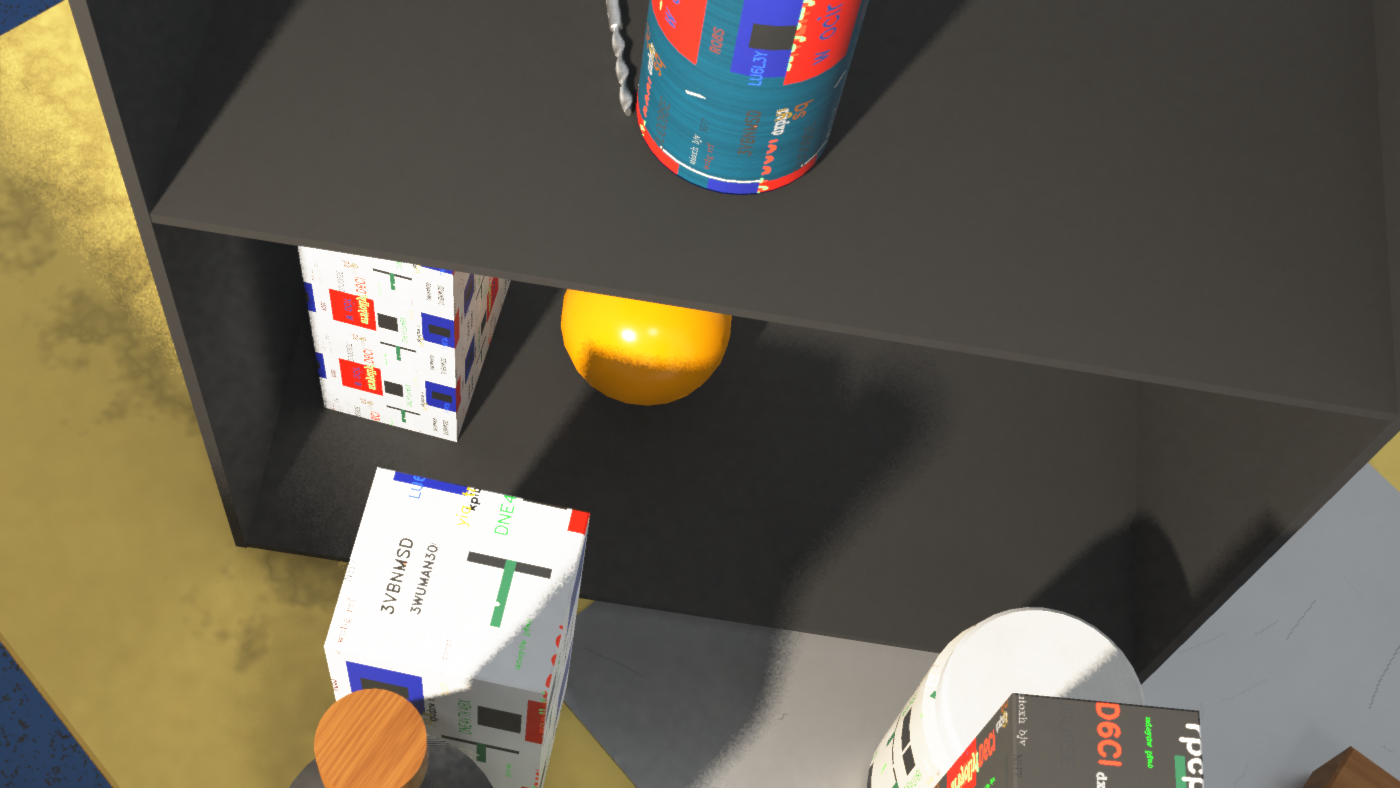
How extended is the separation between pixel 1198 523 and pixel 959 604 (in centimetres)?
12.1

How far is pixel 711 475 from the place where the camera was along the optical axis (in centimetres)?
86.8

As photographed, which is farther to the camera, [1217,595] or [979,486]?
[979,486]

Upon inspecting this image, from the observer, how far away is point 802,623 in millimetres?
840

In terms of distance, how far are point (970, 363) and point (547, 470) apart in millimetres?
217

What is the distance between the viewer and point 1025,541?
870 mm

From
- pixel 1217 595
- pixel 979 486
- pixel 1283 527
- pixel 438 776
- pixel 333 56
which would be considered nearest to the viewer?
pixel 438 776

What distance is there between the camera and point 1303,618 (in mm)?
873

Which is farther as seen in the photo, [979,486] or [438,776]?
[979,486]

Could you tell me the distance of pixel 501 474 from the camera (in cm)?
85.7

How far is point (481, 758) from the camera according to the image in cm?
69.9

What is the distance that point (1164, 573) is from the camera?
0.823 meters

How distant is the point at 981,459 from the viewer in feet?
2.911

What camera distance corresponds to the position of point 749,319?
909 millimetres

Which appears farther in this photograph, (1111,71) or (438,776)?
(1111,71)

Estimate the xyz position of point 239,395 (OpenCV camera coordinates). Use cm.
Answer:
(-19.1, 0.1, 76.5)

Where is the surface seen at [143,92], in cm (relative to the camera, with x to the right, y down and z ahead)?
(-16.8, -9.1, 55.8)

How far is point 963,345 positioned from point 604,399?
31.3 centimetres

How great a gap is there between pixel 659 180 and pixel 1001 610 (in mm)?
332

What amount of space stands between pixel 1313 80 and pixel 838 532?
309mm

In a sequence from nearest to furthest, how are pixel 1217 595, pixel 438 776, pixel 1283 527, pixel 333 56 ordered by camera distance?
pixel 438 776 → pixel 333 56 → pixel 1283 527 → pixel 1217 595

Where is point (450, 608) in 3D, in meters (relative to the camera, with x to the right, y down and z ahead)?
(-0.084, 0.073, 0.625)

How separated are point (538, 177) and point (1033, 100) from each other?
0.577 feet
